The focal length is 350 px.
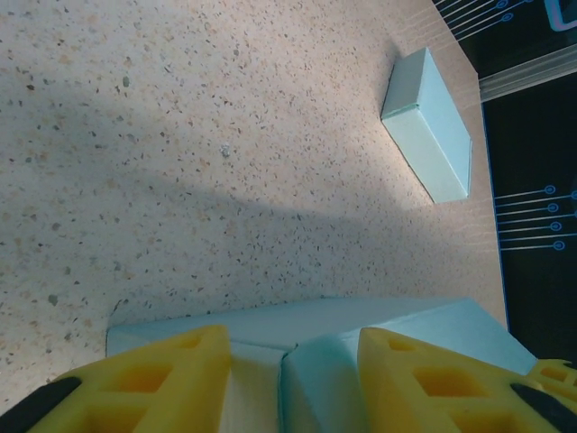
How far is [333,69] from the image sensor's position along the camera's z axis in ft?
1.043

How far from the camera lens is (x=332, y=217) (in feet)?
0.923

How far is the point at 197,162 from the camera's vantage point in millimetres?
196

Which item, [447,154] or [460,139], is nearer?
[447,154]

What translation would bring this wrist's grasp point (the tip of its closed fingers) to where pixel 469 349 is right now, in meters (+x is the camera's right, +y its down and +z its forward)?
(0.075, 0.022, 0.054)

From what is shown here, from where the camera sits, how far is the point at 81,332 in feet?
0.464

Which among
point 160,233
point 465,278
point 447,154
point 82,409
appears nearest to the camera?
point 82,409

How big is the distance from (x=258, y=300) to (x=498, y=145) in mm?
756

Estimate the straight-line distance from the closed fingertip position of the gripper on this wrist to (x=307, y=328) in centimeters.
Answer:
1.9

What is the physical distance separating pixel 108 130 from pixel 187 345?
0.123 meters

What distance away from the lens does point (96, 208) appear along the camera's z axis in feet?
0.500

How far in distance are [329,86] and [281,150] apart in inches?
3.89

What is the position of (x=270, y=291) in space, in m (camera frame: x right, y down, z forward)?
(-0.011, 0.048, 0.221)

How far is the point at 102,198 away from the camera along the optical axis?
155 mm

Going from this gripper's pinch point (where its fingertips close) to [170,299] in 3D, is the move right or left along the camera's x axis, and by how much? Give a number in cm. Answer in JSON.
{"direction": "left", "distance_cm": 5.9}

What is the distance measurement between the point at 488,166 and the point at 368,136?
0.485m

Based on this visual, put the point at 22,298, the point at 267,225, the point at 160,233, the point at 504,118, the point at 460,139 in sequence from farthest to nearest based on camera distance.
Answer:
1. the point at 504,118
2. the point at 460,139
3. the point at 267,225
4. the point at 160,233
5. the point at 22,298

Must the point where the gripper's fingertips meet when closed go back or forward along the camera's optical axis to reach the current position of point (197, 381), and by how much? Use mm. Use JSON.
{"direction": "back", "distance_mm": 26}

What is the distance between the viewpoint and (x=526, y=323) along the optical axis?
0.656 metres

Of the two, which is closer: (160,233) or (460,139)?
(160,233)

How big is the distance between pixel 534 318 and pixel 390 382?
0.751 m

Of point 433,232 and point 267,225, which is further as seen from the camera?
point 433,232

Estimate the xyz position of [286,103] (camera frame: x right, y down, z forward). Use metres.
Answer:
(-0.002, -0.084, 0.260)

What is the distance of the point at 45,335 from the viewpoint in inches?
5.21

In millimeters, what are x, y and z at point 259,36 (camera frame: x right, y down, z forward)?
(-21, -128, 249)

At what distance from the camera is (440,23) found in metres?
0.607

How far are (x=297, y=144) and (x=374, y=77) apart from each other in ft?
0.574
